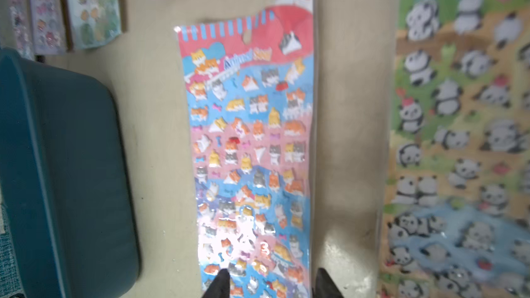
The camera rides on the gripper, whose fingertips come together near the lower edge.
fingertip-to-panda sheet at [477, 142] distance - 10.3 centimeters
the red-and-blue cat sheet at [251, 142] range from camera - 13.4 centimeters
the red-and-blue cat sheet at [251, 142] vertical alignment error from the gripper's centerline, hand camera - Up: 4.0 centimeters
